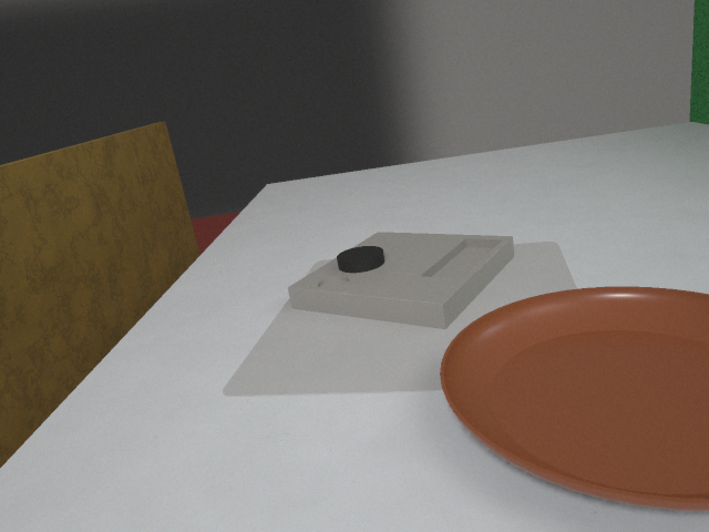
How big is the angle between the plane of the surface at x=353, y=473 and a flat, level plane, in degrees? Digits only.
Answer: 0
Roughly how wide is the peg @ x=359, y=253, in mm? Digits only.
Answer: 51
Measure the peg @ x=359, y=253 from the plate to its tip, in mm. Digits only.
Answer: 12
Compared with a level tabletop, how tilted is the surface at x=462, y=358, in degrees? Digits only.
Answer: 43
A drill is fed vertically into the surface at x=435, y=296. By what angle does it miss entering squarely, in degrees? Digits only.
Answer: 0
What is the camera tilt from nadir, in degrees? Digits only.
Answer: 71
